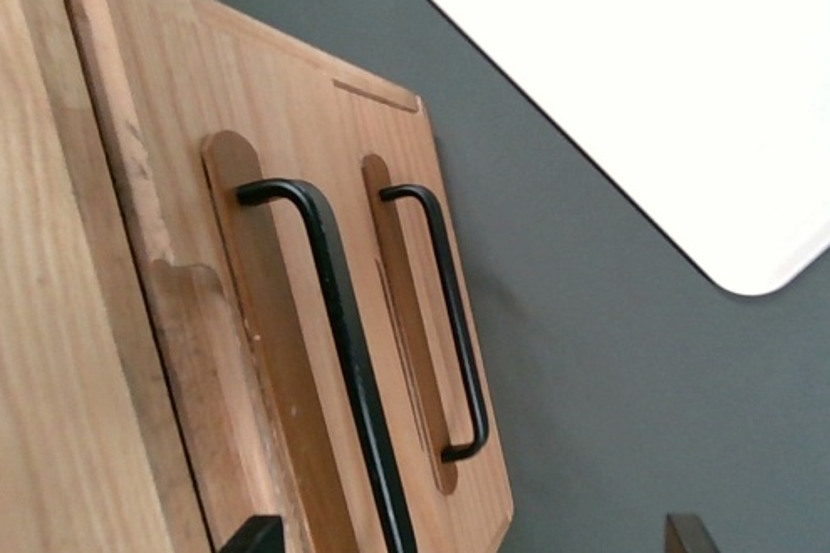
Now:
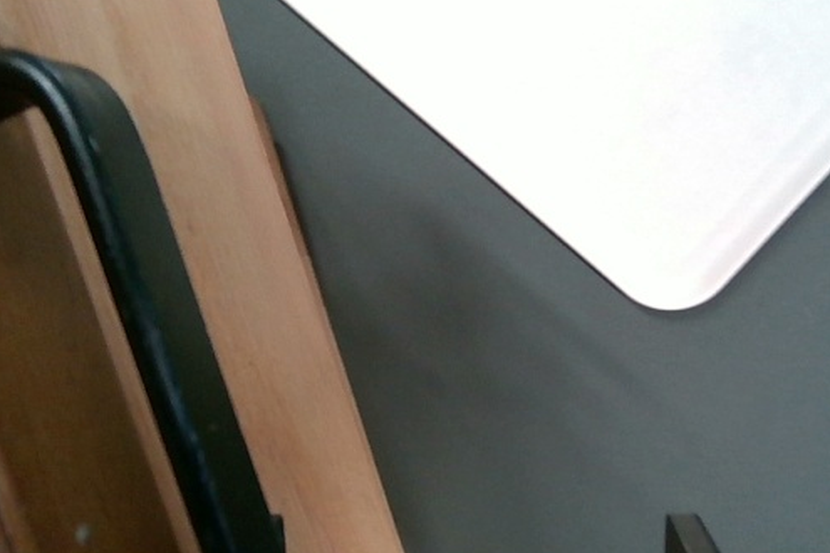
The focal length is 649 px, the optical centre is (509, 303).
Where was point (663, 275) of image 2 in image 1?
[747, 265]
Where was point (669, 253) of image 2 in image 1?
[748, 252]
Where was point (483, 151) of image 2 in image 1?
[609, 160]
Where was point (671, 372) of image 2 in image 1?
[739, 343]
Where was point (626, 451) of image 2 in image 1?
[697, 402]
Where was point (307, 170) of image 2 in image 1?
[461, 161]
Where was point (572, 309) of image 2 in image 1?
[666, 288]
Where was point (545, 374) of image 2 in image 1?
[639, 338]
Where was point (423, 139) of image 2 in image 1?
[560, 146]
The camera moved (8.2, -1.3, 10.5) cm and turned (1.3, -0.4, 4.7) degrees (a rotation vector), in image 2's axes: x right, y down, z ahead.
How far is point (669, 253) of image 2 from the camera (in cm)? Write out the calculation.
Match in image 1: (748, 252)
Lens distortion: small
Corrected for the turn = (748, 252) rotated by (-1.3, 0.4, -4.7) degrees = (748, 247)
Shift in x = 748 - 669 = 79 px
Pixels from centre = 748 - 509 = 239 px
Depth = (focal length · move right - pixels from centre · move ahead) / shift = (649 · 8.2 - 239 · 10.5) / 79 = (5321.8 - 2509.5) / 79 = 2812.3 / 79 = 35.6 cm
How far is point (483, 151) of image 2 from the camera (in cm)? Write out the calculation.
Match in image 1: (609, 160)
Lens distortion: small
Corrected for the turn = (609, 160) rotated by (-1.3, 0.4, -4.7) degrees = (602, 167)
Shift in x = 602 - 483 = 119 px
Pixels from centre = 602 - 509 = 93 px
Depth = (focal length · move right - pixels from centre · move ahead) / shift = (649 · 8.2 - 93 · 10.5) / 119 = (5321.8 - 976.5) / 119 = 4345.3 / 119 = 36.5 cm
